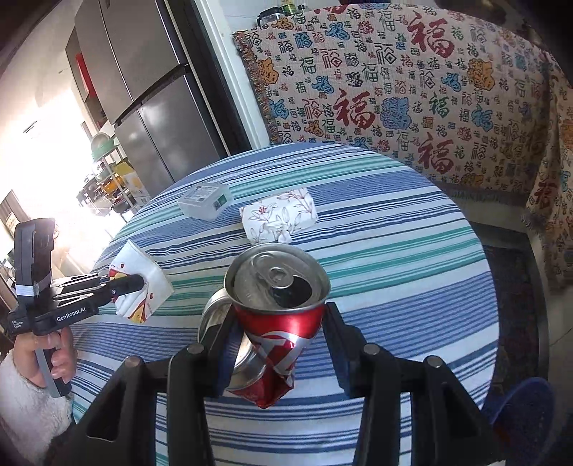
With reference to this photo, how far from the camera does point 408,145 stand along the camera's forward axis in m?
0.49

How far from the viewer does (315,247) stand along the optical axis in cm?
22.0

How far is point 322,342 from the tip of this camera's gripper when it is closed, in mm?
53

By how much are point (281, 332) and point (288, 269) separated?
0.111 ft

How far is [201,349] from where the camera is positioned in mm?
72

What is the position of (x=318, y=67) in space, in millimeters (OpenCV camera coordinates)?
(95, -471, 431)

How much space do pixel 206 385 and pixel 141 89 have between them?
1.07 m

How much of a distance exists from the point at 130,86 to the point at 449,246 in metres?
1.20

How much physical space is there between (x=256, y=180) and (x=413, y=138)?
18.01 inches

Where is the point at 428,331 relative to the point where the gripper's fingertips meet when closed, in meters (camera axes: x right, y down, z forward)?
(0.110, 0.028, 0.003)

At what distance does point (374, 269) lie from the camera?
0.18 meters

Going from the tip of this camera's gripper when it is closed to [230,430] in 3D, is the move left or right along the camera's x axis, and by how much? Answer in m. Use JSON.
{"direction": "left", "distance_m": 0.040}

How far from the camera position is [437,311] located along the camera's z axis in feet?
0.46

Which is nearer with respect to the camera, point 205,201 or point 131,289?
point 131,289

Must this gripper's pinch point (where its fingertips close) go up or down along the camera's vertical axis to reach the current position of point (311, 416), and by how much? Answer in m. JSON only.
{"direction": "down", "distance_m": 0.079}

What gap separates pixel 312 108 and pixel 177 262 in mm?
545

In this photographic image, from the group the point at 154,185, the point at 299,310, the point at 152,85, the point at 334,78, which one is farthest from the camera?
the point at 154,185

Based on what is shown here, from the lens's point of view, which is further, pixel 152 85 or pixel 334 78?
pixel 152 85

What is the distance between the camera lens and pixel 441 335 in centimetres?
12.6

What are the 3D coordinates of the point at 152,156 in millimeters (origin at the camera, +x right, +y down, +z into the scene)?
(-677, -473, 932)

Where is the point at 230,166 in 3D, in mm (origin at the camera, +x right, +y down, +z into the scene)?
(-111, -172, 440)

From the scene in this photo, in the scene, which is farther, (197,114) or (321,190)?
(197,114)

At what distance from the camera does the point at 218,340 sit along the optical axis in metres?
0.08

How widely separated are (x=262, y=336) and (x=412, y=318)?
4.80 inches

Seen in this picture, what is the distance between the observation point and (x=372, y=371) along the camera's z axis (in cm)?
6.3

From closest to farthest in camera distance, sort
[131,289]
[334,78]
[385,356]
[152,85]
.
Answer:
[385,356] < [131,289] < [334,78] < [152,85]

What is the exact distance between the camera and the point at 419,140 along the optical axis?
18.39 inches
